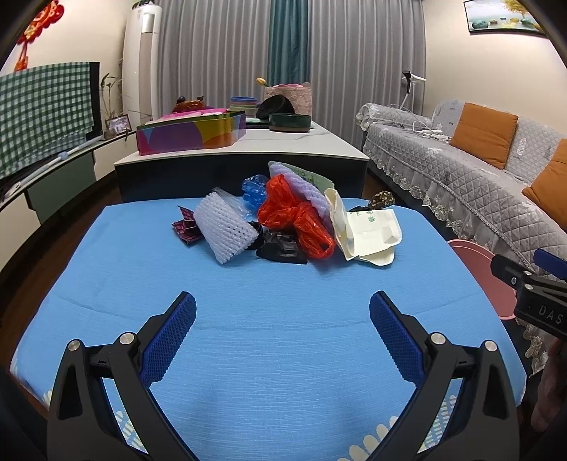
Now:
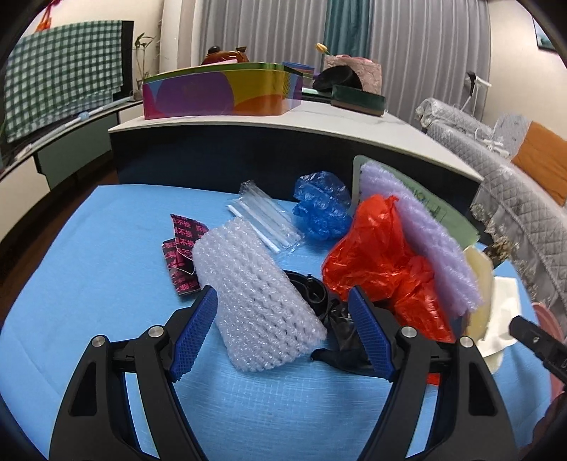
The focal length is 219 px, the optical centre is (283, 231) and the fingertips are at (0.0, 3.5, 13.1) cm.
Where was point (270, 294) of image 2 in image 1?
[232, 220]
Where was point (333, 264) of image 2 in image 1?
[262, 212]
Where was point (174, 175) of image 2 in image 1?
[167, 191]
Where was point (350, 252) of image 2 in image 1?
[268, 204]
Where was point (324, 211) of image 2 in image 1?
[258, 193]
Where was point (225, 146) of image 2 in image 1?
[200, 168]
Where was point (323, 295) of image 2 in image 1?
[259, 226]
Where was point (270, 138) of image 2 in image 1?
[226, 160]
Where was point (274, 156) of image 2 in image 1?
[229, 170]
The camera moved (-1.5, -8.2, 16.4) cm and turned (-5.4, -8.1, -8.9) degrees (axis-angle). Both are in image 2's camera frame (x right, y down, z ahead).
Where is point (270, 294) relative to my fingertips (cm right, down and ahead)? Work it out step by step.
Same point in image 1: (232, 220)
Lens distortion: small
With the camera's turn undone = (232, 220) rotated by (5.4, 8.1, 8.9) degrees = (267, 194)
Shift in y = 194 − 294 = -100 px
Pixels from centre = 194 − 231 = -37 px
Depth = (focal length × move down − pixels from centre × move ahead) ÷ shift = (219 × (-8.2) − (-37) × 16.4) ÷ (-100) = (-1795.8 − (-606.8)) ÷ (-100) = -1189 ÷ (-100) = 11.9 cm
Right of the camera = (x − centre x) × depth ÷ focal length = (270 − 283) × 11.9 ÷ 219 = -0.7 cm
Down from the camera = (y − centre y) × depth ÷ focal length = (294 − 231) × 11.9 ÷ 219 = 3.4 cm
From the fingertips = (right, down, depth) − fingertips = (-0.7, 3.4, 11.9) − (0.0, 3.5, 13.1) = (-0.7, -0.1, -1.2) cm
Is that point where the fingertips would close? yes
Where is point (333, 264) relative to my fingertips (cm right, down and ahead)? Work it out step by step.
Same point in image 1: (262, 212)
Lens distortion: small
With the camera's turn undone = (262, 212) rotated by (5.4, 8.1, 8.9) degrees = (298, 190)
Shift in y = 190 − 264 = -74 px
Pixels from centre = 190 − 231 = -41 px
Depth = (focal length × move down − pixels from centre × move ahead) ÷ shift = (219 × (-8.2) − (-41) × 16.4) ÷ (-74) = (-1795.8 − (-672.4)) ÷ (-74) = -1123.4 ÷ (-74) = 15.2 cm
Right of the camera = (x − centre x) × depth ÷ focal length = (333 − 283) × 15.2 ÷ 219 = 3.5 cm
Down from the camera = (y − centre y) × depth ÷ focal length = (264 − 231) × 15.2 ÷ 219 = 2.3 cm
From the fingertips = (right, down, depth) − fingertips = (3.5, 2.3, 15.2) − (0.0, 3.5, 13.1) = (3.5, -1.2, 2.1) cm
Is that point where the fingertips would close? no
